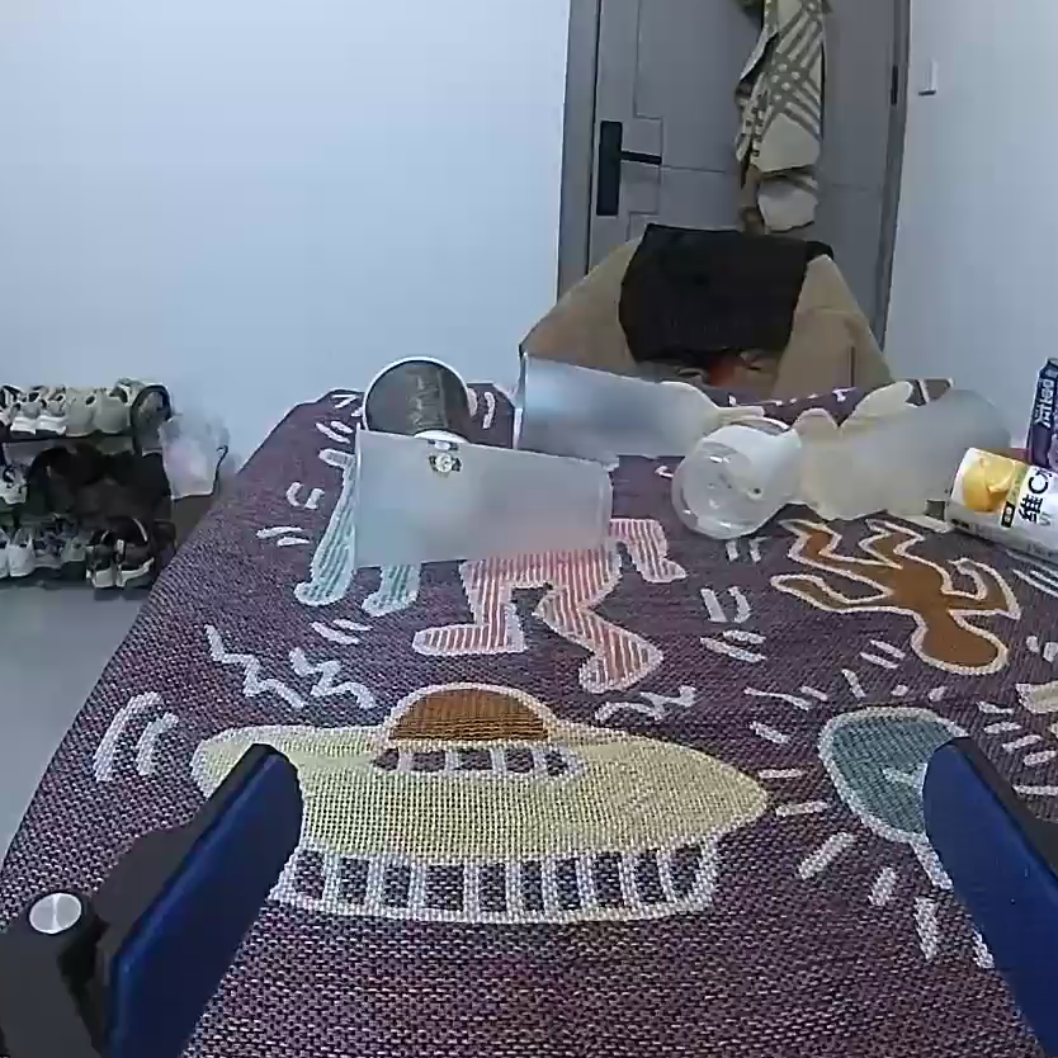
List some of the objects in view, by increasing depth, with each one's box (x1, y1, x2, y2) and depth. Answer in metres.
1. white plastic bottle: [672, 420, 804, 539]; 0.494 m
2. beige chair: [523, 241, 893, 398]; 1.075 m

